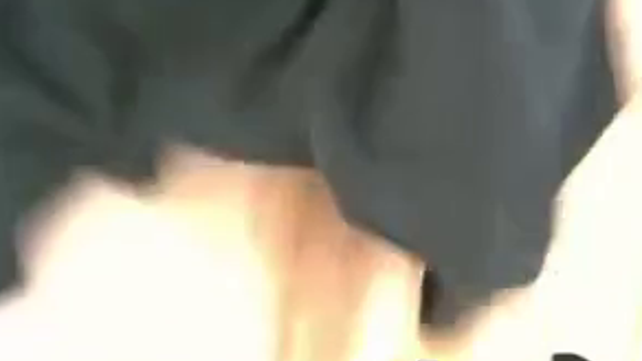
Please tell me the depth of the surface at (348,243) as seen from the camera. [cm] about 35.8 centimetres
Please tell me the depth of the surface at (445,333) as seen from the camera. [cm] about 36.4 centimetres
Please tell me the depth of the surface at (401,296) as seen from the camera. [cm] about 36.1 centimetres
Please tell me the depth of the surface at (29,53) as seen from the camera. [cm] about 33.3 centimetres
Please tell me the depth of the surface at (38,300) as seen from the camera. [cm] about 34.8 centimetres
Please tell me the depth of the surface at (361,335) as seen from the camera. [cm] about 36.0 centimetres
